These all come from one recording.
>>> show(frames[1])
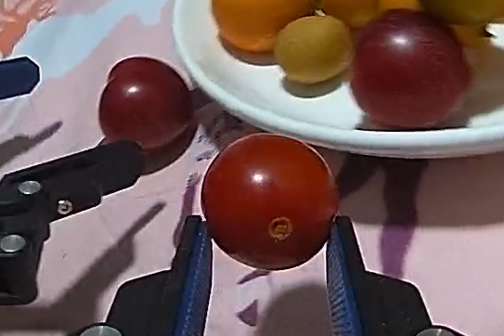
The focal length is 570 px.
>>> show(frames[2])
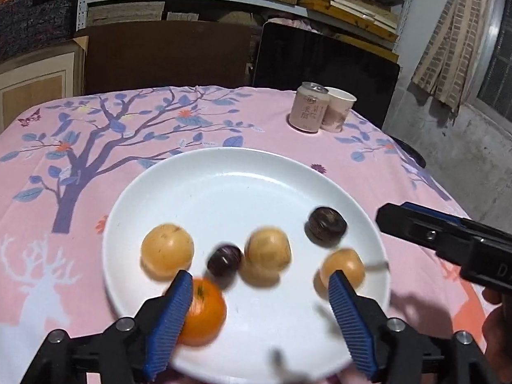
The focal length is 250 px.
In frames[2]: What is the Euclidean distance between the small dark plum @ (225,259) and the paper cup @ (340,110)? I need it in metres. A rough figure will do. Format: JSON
{"value_m": 0.42}

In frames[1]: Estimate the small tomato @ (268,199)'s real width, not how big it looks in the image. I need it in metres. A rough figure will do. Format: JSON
{"value_m": 0.03}

